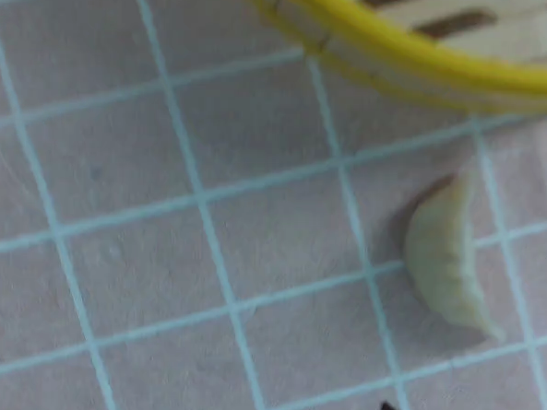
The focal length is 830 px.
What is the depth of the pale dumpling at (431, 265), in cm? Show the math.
Physical size ≈ 2.4 cm
Opposite edges: (408, 270), (474, 258)
Size in pixels = sqrt((474 - 408)^2 + (270 - 258)^2) = 67 px
Distance = focal length * physical size / size in pixels = 830 * 2.4 / 67 = 29.7 cm
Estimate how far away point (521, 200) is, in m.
0.30
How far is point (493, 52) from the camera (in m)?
0.26
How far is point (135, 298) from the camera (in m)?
0.28
